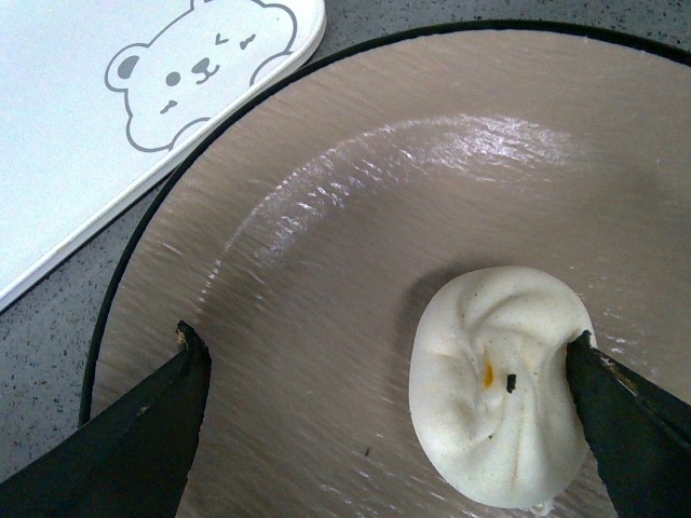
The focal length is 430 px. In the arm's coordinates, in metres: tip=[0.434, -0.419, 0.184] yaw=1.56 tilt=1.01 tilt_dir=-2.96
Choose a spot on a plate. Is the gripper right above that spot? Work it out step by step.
Plate: pixel (430, 155)
Spot straight below the gripper: (406, 384)
Error right in the image ≈ 0.014 m
Error up in the image ≈ 0.076 m
Image right, in the arm's axes = (cos(yaw), sin(yaw)) = (cos(1.56), sin(1.56)) = (0.011, 1.000)
Image up, in the arm's axes = (-sin(yaw), cos(yaw)) = (-1.000, 0.011)
Move = error right * image right + error up * image up = 0.014 * (0.011, 1.000) + 0.076 * (-1.000, 0.011) = (-0.076, 0.015) m
Target = tip + move = (0.434, -0.419) + (-0.076, 0.015) = (0.358, -0.404) m
Length of the move = sqrt((-0.076)^2 + 0.015^2) = 0.077 m
Lined up (within 0.02 m)? 0.077 >= 0.02, so no
